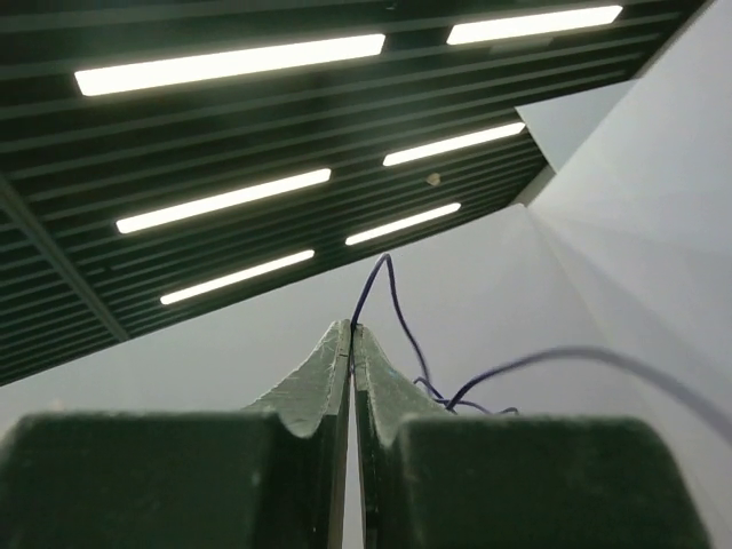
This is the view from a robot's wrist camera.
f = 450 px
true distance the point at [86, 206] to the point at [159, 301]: 126 centimeters
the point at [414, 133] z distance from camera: 288 centimeters
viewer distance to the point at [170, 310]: 334 centimeters
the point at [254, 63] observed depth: 176 centimeters
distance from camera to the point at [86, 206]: 204 centimeters
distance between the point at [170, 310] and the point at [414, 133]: 217 centimeters
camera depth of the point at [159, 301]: 318 centimeters
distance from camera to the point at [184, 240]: 272 centimeters
